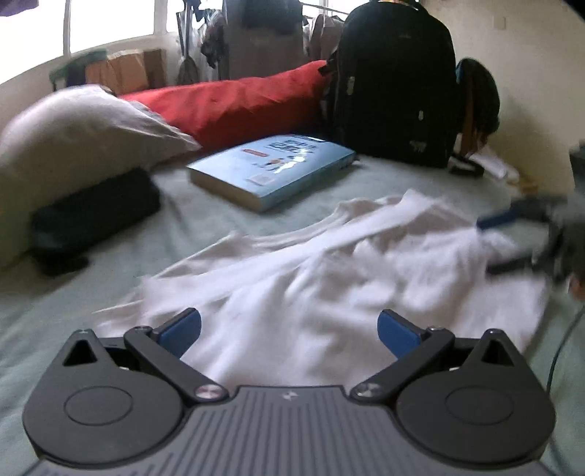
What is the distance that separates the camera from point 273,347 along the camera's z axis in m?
0.18

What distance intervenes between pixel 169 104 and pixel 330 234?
23.28 inches

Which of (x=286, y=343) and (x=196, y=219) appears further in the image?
(x=196, y=219)

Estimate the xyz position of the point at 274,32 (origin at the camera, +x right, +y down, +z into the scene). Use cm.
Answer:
(-9.9, -134.4, 131.2)

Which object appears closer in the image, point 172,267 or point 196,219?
point 172,267

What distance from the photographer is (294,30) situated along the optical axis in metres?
1.36

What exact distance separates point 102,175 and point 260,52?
150.9 cm

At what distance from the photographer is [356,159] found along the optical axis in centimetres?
53.9

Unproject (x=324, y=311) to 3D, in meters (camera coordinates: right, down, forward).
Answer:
(0.027, 0.050, 0.207)

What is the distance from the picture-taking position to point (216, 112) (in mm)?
561

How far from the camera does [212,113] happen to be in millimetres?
559

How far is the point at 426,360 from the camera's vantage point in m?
0.07

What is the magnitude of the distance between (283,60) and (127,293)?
1770 millimetres

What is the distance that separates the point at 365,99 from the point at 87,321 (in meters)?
0.63

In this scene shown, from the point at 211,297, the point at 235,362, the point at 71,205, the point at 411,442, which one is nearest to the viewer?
the point at 411,442

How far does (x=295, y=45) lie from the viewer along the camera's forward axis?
4.765 feet

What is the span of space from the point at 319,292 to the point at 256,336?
0.07 m

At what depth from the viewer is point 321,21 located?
4.609ft

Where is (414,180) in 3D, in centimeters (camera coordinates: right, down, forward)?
(23.9, -12.7, 47.3)

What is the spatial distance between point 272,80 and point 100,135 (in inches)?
22.31

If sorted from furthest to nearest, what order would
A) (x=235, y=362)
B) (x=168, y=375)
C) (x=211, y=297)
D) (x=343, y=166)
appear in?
(x=343, y=166), (x=211, y=297), (x=235, y=362), (x=168, y=375)

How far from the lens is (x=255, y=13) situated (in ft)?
3.81

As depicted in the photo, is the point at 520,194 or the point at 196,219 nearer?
the point at 196,219
